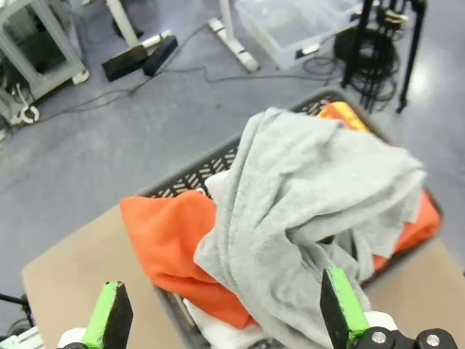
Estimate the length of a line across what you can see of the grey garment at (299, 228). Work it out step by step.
True size ≈ 13.9 cm
Endpoints: (222, 194), (371, 260)
Apparent size = √((371 - 222)² + (260 - 194)²) = 163 px
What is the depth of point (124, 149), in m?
1.630
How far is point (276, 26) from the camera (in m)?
1.817
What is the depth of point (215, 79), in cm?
173.5
